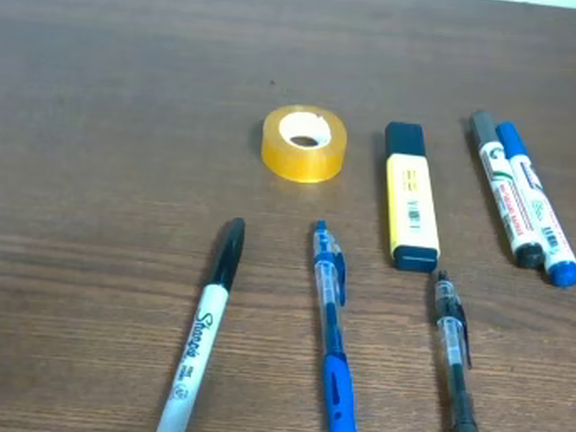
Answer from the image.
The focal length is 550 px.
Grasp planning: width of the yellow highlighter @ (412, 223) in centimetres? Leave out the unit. 2.5
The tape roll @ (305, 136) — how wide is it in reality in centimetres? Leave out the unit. 5.1
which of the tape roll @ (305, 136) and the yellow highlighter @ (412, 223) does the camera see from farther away tape roll
